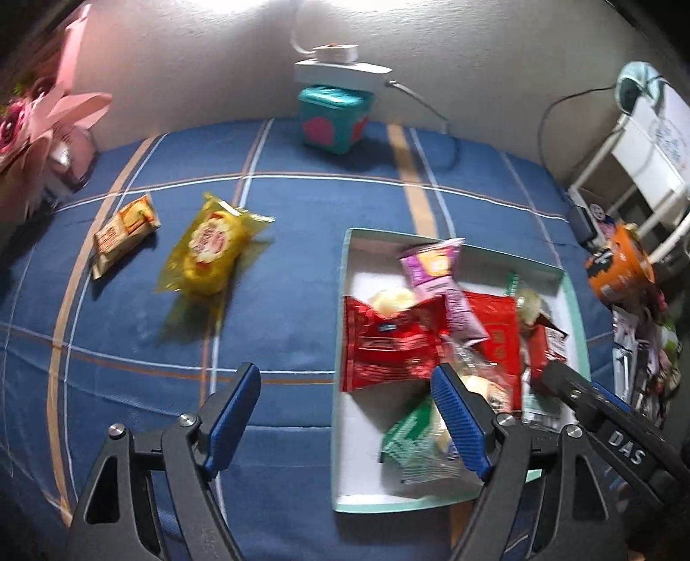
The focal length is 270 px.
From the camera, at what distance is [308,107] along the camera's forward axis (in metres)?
0.263

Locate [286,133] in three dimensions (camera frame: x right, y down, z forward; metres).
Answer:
(-0.082, -0.238, 0.331)

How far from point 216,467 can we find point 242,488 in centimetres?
14.2

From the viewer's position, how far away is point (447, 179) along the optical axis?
0.326m

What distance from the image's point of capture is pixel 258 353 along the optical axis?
205mm

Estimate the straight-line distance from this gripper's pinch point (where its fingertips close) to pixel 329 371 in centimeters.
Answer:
8.1

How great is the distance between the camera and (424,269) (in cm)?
21.5

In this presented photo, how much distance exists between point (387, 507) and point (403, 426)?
6.6 cm

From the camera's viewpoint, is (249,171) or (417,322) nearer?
(417,322)

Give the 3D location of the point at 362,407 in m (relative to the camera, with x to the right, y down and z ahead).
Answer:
(0.016, 0.088, 0.196)

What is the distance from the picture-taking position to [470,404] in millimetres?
84

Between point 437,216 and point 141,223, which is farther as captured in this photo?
point 437,216

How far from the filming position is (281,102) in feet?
1.075

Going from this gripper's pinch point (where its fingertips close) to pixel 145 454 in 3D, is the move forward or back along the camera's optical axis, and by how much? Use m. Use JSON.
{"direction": "back", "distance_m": 0.076}

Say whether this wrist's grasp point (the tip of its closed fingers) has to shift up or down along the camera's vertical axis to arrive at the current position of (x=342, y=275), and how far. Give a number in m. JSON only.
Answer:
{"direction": "up", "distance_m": 0.051}

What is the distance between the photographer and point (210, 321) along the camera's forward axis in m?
0.210

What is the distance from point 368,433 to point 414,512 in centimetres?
8.8

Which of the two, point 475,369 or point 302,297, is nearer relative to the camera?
point 475,369

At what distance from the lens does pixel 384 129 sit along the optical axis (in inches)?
14.40

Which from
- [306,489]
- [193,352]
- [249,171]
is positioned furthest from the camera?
[249,171]

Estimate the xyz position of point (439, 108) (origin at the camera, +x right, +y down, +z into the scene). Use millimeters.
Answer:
(162, -316, 342)

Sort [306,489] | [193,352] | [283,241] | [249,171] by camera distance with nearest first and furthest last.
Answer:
[306,489], [193,352], [283,241], [249,171]

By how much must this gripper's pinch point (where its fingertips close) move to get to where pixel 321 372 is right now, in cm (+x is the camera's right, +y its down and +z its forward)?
(-1.7, 2.7, 7.5)

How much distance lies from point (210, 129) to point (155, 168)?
4.43 inches

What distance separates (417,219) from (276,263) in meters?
0.162

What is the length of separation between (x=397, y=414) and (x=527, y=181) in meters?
0.471

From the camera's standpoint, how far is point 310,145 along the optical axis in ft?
1.048
